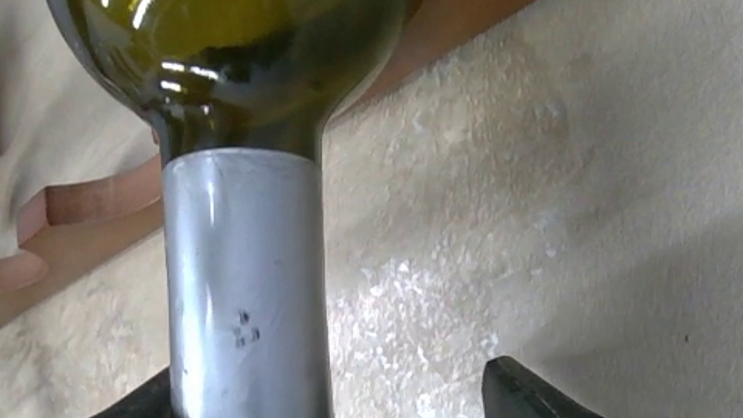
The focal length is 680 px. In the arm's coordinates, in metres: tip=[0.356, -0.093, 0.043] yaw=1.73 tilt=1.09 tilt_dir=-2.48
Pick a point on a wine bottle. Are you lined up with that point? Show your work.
Wine bottle: pixel (231, 17)
Spot straight below the gripper: (436, 358)
Offset right in the image ≈ 0.022 m, after correcting for the viewing angle (in raw pixels, the point is left of the landing spot)
Offset up in the image ≈ 0.057 m
Image right, in the arm's axes = (cos(yaw), sin(yaw)) = (cos(1.73), sin(1.73)) = (-0.159, 0.987)
Image up, in the arm's axes = (-sin(yaw), cos(yaw)) = (-0.987, -0.159)
Move = offset right * image right + offset up * image up = 0.022 * (-0.159, 0.987) + 0.057 * (-0.987, -0.159) = (-0.060, 0.013) m
Target = tip + move = (0.356, -0.093) + (-0.060, 0.013) = (0.296, -0.080) m
Distance to move = sqrt((-0.060)^2 + 0.013^2) = 0.061 m
Lined up (within 0.02 m)? 0.061 >= 0.02, so no
